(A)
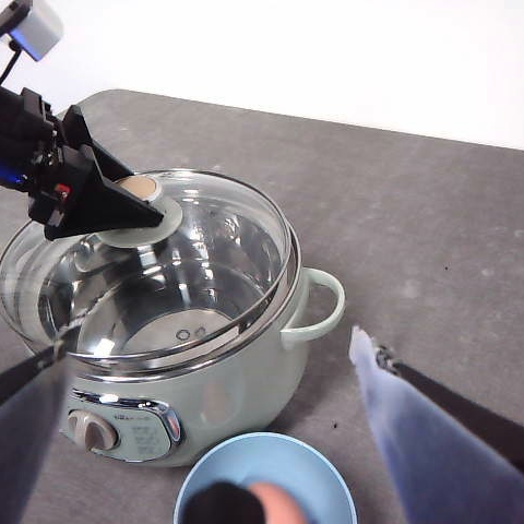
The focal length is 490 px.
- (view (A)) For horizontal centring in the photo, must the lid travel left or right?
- Right.
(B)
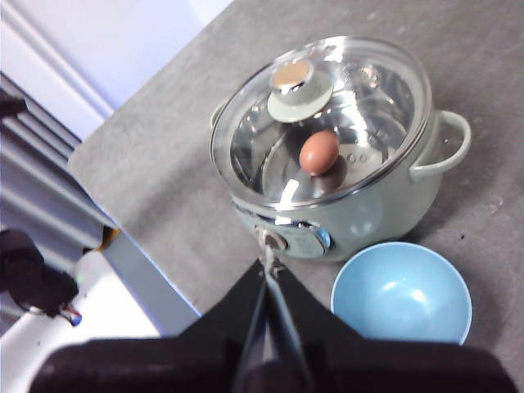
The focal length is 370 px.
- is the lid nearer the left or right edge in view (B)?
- Right.
